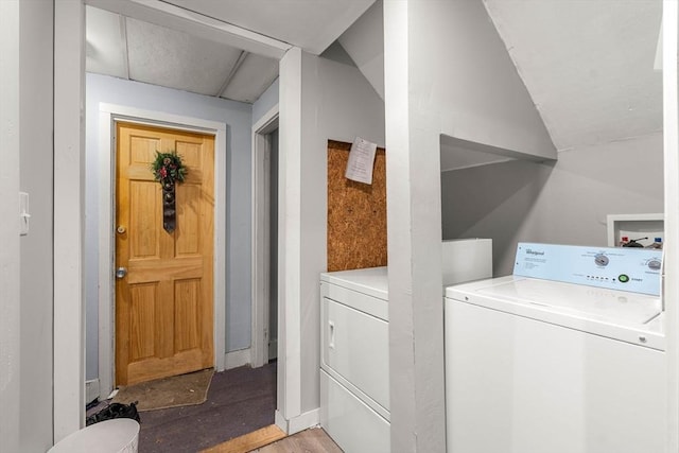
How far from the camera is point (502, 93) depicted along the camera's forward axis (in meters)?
1.36

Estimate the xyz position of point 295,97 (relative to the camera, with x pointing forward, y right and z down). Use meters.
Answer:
(1.76, -0.26, -0.76)

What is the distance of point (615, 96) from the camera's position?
1.28 meters

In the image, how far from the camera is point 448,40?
118 centimetres

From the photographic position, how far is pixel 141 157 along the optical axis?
2.47 m

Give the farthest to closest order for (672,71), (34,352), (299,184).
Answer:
(299,184) → (34,352) → (672,71)

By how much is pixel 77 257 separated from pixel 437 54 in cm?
169

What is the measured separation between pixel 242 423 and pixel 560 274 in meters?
1.98

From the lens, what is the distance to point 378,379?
1358mm

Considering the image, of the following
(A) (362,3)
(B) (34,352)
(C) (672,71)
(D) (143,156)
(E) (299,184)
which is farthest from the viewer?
(D) (143,156)

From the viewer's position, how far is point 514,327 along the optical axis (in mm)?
924

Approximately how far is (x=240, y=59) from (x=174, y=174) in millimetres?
1075

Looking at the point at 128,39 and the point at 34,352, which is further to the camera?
the point at 128,39

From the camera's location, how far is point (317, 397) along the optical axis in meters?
1.82

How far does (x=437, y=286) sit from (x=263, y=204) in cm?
202

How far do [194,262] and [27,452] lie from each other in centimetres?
178

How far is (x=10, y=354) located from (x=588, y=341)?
5.01 ft

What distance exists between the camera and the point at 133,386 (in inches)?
94.0

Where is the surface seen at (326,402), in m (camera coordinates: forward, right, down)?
(1.73, -0.08, 1.02)

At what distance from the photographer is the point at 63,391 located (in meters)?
1.23

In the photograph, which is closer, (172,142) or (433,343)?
(433,343)

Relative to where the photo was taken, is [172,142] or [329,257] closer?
[329,257]

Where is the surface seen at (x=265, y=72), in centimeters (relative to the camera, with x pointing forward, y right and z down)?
(227, -56, -117)
